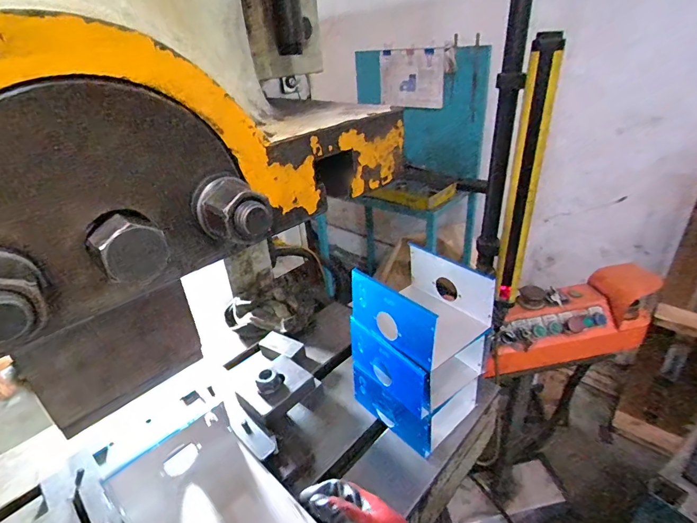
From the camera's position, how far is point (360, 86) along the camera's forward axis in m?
1.734

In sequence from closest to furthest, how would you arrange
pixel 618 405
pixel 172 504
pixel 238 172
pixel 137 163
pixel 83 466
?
pixel 137 163
pixel 238 172
pixel 172 504
pixel 83 466
pixel 618 405

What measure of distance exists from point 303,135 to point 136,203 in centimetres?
11.4

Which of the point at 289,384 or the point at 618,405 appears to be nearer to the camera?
the point at 289,384

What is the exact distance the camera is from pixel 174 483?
1.531 feet

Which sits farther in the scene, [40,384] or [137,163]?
[40,384]

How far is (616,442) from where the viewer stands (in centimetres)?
149.5

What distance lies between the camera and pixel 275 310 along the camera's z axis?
0.811 meters

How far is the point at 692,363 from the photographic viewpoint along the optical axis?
1.509 m

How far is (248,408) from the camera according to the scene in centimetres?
57.2

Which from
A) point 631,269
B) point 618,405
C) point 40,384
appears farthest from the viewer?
point 618,405

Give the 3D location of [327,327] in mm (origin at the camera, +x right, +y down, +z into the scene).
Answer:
(-44, 136, 790)

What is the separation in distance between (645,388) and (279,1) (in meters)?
2.015

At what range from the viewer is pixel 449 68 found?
1.445 meters

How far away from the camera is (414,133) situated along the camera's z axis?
1767mm

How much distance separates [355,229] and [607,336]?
1.747 metres

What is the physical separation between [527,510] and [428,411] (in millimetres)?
1114

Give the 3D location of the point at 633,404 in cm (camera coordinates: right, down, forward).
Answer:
(125.2, 62.6, 168.3)

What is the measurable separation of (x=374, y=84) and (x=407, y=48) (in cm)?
21.1

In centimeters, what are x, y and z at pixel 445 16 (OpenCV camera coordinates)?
(34.3, -87.0, 135.9)

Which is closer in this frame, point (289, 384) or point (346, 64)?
point (289, 384)

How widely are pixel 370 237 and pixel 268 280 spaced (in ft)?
5.486

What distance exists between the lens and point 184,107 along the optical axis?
196mm
